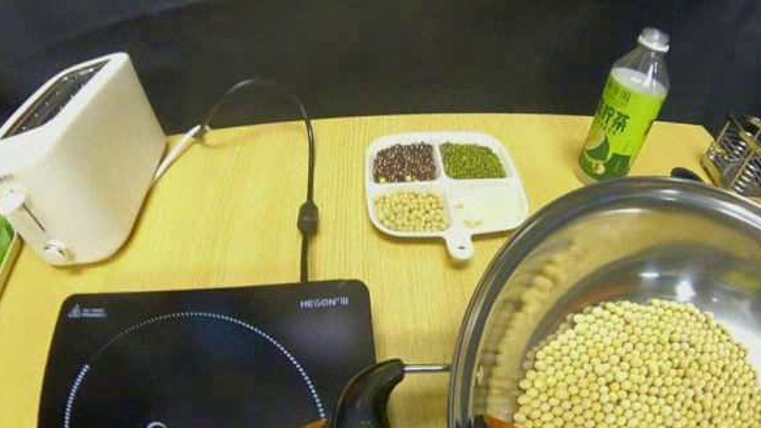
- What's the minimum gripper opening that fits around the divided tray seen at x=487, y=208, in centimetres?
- About 14.8 centimetres
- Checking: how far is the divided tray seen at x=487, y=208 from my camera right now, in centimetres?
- About 37.1 centimetres
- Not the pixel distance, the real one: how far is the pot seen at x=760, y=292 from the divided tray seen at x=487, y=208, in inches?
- About 9.6 inches
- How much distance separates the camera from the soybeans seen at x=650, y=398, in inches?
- About 7.6 inches
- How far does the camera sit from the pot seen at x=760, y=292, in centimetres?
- About 20.9 centimetres
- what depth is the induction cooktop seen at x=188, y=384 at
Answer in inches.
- About 8.5 inches
